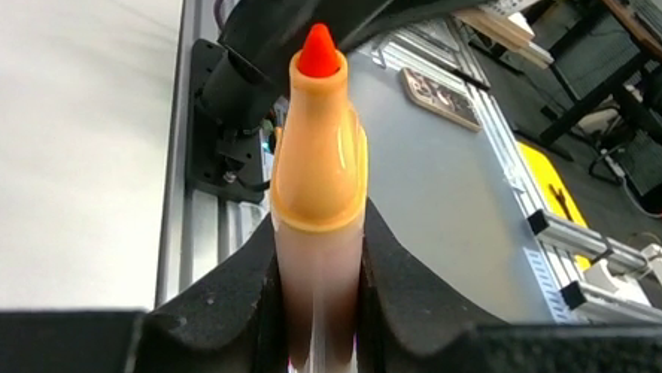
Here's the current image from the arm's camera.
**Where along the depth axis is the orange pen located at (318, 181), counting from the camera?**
8.4 cm

